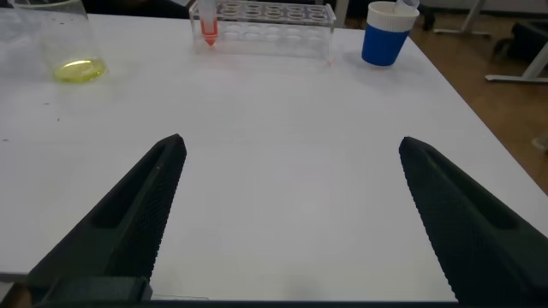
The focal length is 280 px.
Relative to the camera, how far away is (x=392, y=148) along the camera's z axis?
1.121 feet

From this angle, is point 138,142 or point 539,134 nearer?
point 138,142

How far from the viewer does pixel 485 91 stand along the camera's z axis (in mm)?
1897

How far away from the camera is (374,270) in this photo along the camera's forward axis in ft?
0.763

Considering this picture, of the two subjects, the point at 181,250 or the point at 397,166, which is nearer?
the point at 181,250

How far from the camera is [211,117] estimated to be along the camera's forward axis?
36.6cm

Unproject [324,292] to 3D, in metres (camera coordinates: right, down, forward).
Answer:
(0.042, 0.107, 0.218)

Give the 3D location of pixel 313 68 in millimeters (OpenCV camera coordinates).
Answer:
(72, -150, 474)

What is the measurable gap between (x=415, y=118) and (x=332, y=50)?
224mm

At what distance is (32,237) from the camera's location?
236 mm

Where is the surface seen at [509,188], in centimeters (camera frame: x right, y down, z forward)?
(26.4, 3.5, 30.6)

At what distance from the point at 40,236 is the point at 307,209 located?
0.238 meters

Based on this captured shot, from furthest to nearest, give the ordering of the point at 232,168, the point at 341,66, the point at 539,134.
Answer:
the point at 539,134 > the point at 341,66 > the point at 232,168

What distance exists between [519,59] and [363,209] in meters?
2.941

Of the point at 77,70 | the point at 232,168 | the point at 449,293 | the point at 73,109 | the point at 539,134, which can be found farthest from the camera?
the point at 539,134

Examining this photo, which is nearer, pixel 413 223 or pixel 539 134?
pixel 413 223

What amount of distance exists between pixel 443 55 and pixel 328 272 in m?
2.650

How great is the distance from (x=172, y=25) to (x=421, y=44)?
2.508m

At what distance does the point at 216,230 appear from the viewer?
0.251 metres

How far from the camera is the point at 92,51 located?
40.2 centimetres

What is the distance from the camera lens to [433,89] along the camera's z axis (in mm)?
447

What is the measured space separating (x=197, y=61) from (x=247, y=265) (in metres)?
0.368

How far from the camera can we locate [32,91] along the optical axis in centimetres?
38.7
